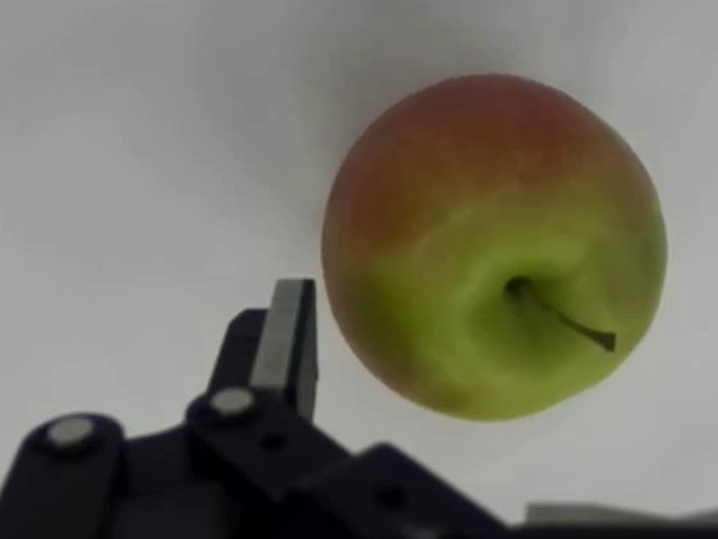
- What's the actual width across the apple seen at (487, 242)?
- Approximately 6.3 centimetres.
